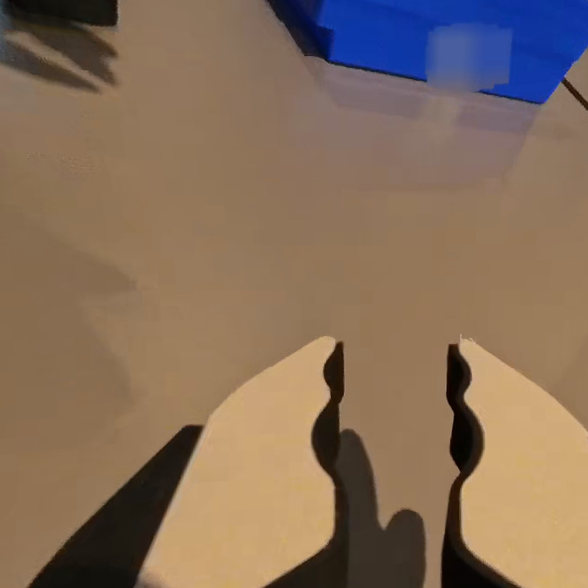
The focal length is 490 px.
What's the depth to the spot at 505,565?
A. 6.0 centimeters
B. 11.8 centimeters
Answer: A
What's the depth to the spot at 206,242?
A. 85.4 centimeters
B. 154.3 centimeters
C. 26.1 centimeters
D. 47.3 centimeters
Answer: C
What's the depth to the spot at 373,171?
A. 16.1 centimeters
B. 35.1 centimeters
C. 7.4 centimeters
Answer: B
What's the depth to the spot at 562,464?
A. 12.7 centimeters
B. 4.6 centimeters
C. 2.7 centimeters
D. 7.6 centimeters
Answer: D
